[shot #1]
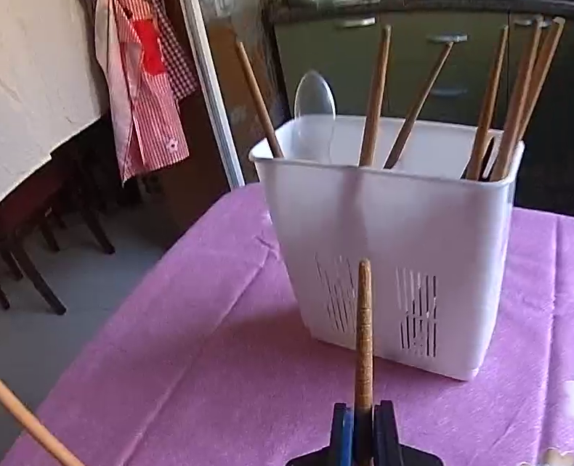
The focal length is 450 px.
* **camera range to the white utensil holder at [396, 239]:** 232mm
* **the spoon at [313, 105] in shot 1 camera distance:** 283mm
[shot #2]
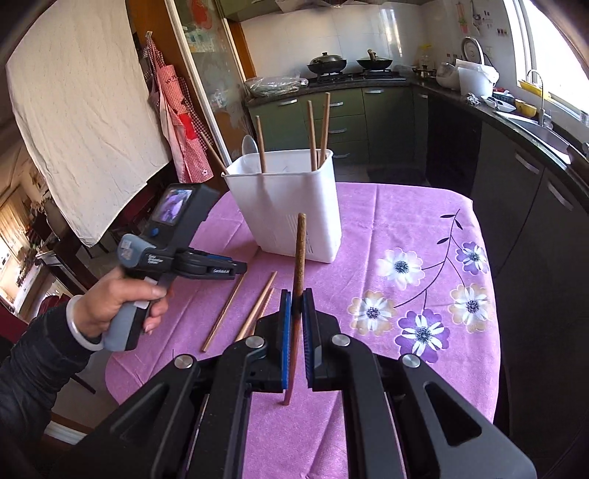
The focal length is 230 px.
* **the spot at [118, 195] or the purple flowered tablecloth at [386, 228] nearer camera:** the purple flowered tablecloth at [386, 228]
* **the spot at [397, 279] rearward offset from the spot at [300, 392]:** 73mm
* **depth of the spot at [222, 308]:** 332mm
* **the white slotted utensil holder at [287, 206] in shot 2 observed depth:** 282mm
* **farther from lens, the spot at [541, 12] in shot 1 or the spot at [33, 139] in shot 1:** the spot at [541, 12] in shot 1
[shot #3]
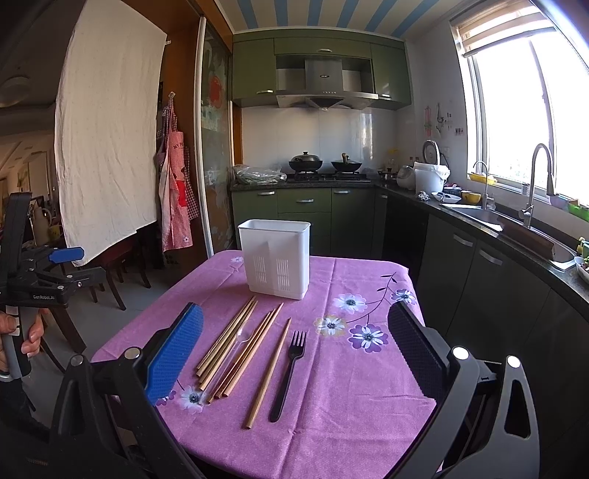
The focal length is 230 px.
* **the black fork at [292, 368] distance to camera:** 306mm
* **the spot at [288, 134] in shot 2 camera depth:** 1674mm
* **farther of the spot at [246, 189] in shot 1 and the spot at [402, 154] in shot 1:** the spot at [246, 189] in shot 1
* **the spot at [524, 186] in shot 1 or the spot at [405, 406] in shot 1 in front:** the spot at [405, 406] in shot 1
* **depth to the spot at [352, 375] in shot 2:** 62mm
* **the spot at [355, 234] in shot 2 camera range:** 372mm
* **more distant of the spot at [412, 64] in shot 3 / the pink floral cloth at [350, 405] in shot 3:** the spot at [412, 64] in shot 3
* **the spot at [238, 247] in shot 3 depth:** 2125mm
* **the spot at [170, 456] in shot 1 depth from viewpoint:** 282mm
